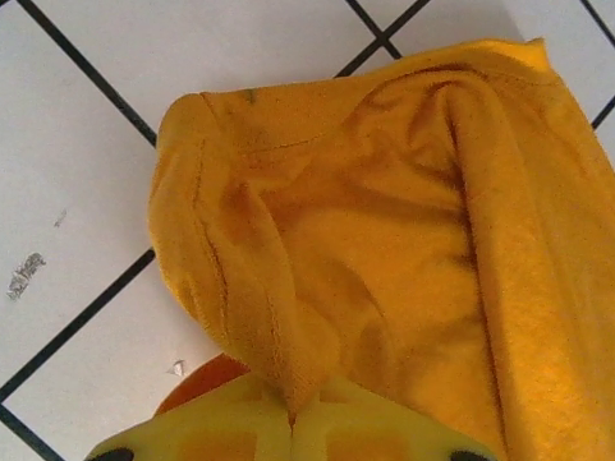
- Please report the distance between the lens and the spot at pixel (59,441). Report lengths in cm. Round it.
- Roughly 17 centimeters
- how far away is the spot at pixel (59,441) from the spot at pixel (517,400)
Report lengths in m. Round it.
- Roughly 0.17 meters
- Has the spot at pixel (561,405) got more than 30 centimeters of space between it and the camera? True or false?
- False
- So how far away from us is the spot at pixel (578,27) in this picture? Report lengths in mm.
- Roughly 246 millimeters
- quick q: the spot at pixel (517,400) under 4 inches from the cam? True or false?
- False
